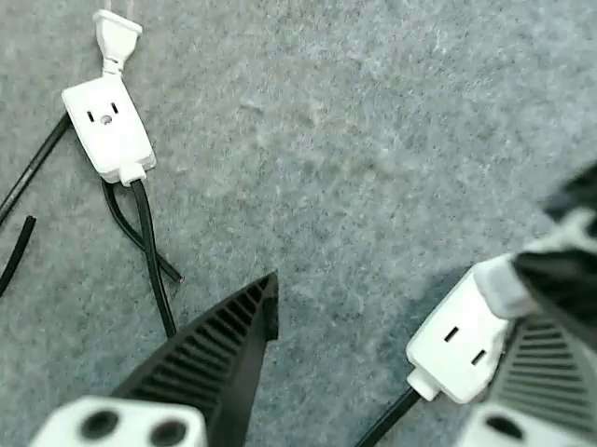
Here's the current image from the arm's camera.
[request] The spot at pixel (474, 178) closer than the spot at pixel (509, 385)?
[reply] Nope.
[request] Could you estimate how far the spot at pixel (458, 408) is from the camera? Measure in inches.
[reply] 6.5 in.
[request] How far are the spot at pixel (317, 345) and the spot at pixel (526, 105) from each other? Measure in inches.
[reply] 5.4 in.
[request] Let me check the distance from the spot at pixel (509, 385) to the spot at pixel (125, 95). Measure in inches.
[reply] 7.6 in.
[request] What depth does the camera see the spot at pixel (317, 345) at? Measure in inches.
[reply] 7.1 in.
[request] What's the depth to the spot at pixel (125, 95)? Measure in inches.
[reply] 7.9 in.
[request] please estimate depth for the spot at pixel (295, 209)
Measure in inches.
[reply] 7.7 in.
[request] What's the depth of the spot at pixel (526, 105) in this frame? Measure in inches.
[reply] 7.3 in.
